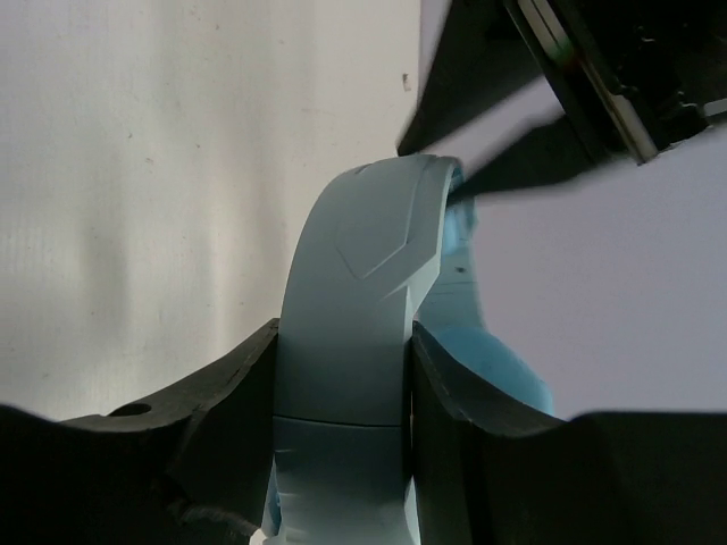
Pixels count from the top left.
**Question:** Estimate how far from the lens the headband at (358,295) is. (Unit: inches)
**Answer:** About 4.8 inches.

**Question:** how far away is the point at (220,471) from the headband at (358,295)
(Unit: inches)
**Answer:** About 2.2 inches.

**Question:** When you look at this picture and think about how far things are from the camera, which would you say is nearer, the point at (210,285) or the point at (220,471)?
**Answer:** The point at (220,471).

**Question:** What's the distance to the point at (202,151) from the camera position in inches?
**Answer:** About 13.1 inches.

